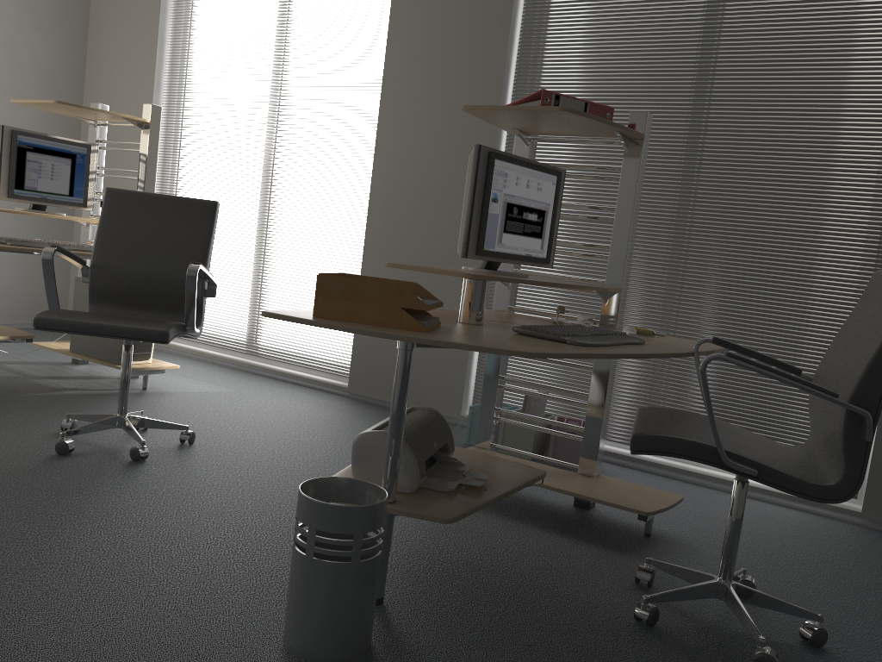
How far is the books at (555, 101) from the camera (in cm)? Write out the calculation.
Opposite edges: (511, 102), (613, 118)
Real size ≈ 38.2 cm
Size in pixels = √((613 - 511)² + (118 - 102)²) = 103 px
Focal length ≈ 760 px
Depth = focal length · real size / size in pixels = 760 · 38.2 / 103 = 281.9 cm
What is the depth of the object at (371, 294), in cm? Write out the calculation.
Opposite edges: (315, 283), (440, 300)
Real size ≈ 34.7 cm
Size in pixels = √((440 - 315)² + (300 - 283)²) = 126 px
Depth = focal length · real size / size in pixels = 760 · 34.7 / 126 = 209.3 cm
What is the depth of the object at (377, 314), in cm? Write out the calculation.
Opposite edges: (314, 307), (440, 324)
Real size ≈ 35.0 cm
Size in pixels = √((440 - 314)² + (324 - 307)²) = 127 px
Depth = focal length · real size / size in pixels = 760 · 35.0 / 127 = 209.4 cm
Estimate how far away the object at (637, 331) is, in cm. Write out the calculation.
Opposite edges: (622, 329), (657, 333)
Real size ≈ 13.1 cm
Size in pixels = √((657 - 622)² + (333 - 329)²) = 35 px
Depth = focal length · real size / size in pixels = 760 · 13.1 / 35 = 284.5 cm
